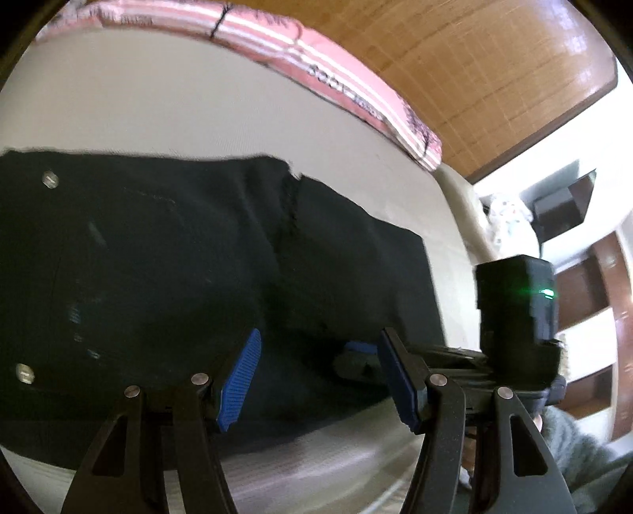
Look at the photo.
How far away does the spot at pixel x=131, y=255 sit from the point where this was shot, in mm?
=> I'd estimate 112 millimeters.
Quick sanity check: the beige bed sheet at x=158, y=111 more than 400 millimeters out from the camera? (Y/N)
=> N.
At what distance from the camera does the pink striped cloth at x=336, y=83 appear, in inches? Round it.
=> 15 inches or so.
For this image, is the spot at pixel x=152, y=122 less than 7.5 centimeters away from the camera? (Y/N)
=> N.
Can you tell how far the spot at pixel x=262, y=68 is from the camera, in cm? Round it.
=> Looks like 31 centimeters.
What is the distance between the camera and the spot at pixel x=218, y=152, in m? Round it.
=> About 0.20 meters.
